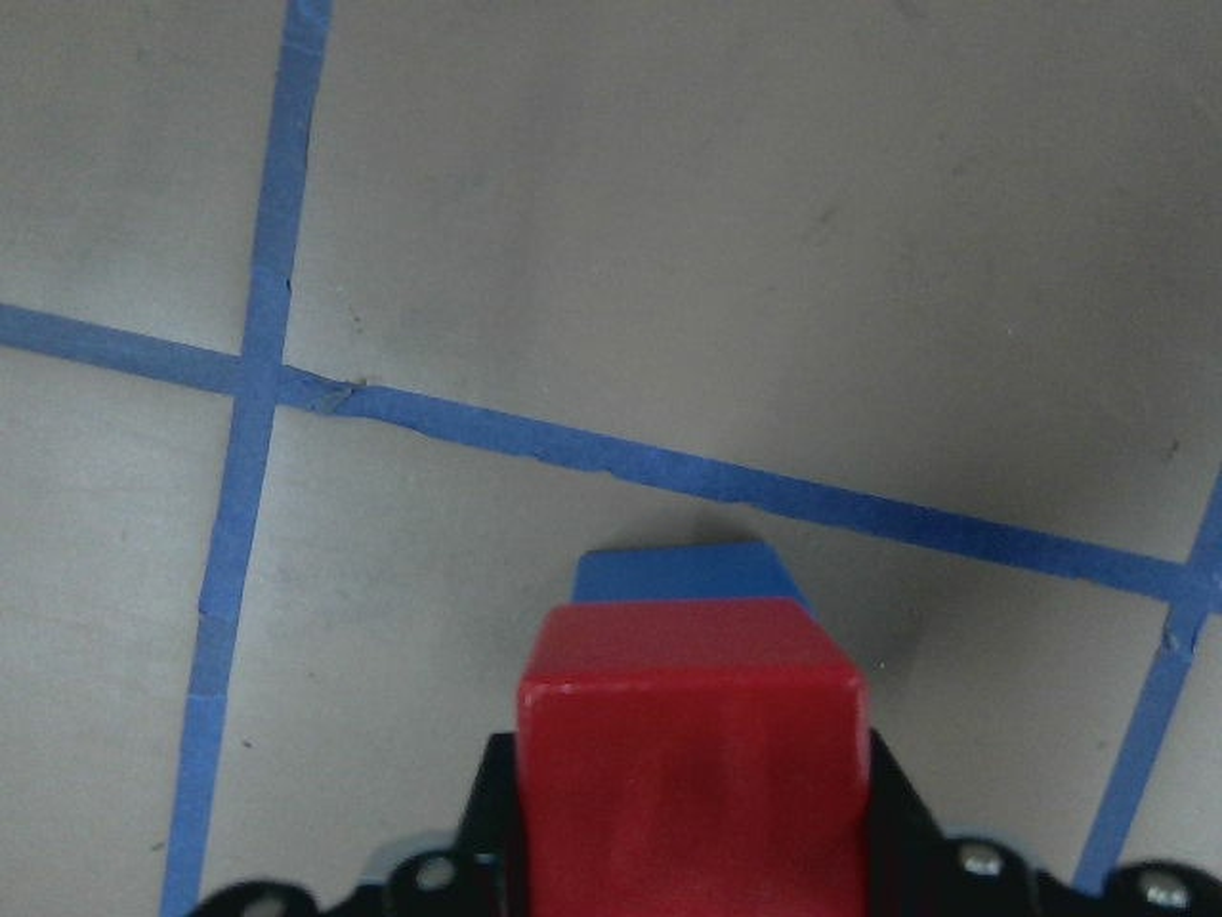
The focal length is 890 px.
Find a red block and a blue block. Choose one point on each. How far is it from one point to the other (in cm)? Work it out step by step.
Red block: at (692, 749), depth ≈ 12.5 cm
Blue block: at (688, 572), depth ≈ 19.9 cm
Difference in the image plane ≈ 1.7 cm
Depth difference = 19.9 - 12.5 = 7.4 cm
Distance = sqrt(difference in the image plane^2 + depth difference^2) = sqrt(1.7^2 + 7.4^2) = 7.6 cm
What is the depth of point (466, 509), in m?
0.219
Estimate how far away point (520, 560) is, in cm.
22.1
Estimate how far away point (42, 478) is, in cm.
21.9
